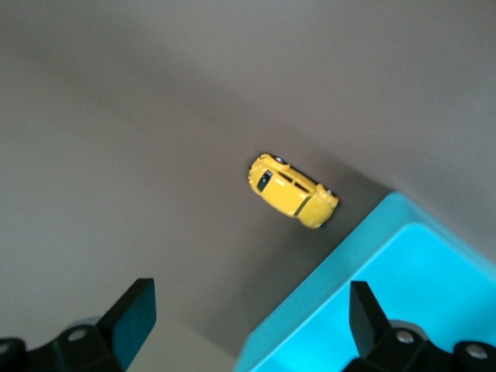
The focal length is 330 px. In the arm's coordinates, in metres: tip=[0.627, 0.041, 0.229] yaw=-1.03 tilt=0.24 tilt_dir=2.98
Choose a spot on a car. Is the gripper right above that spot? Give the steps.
Car: at (294, 192)
Spot straight below the gripper: (296, 160)
Error right in the image: about 0.000 m
Error up in the image: about -0.027 m
Image right, in the arm's axes = (cos(yaw), sin(yaw)) = (cos(-1.03), sin(-1.03)) = (0.515, -0.857)
Image up, in the arm's axes = (-sin(yaw), cos(yaw)) = (0.857, 0.515)
Move = error right * image right + error up * image up = 0.000 * (0.515, -0.857) + (-0.027) * (0.857, 0.515) = (-0.023, -0.014) m
New position = tip + move = (0.627, 0.041) + (-0.023, -0.014) = (0.604, 0.027) m
Length of the move = sqrt((-0.023)^2 + (-0.014)^2) = 0.027 m
Lined up (within 0.02 m)? 0.027 >= 0.02, so no
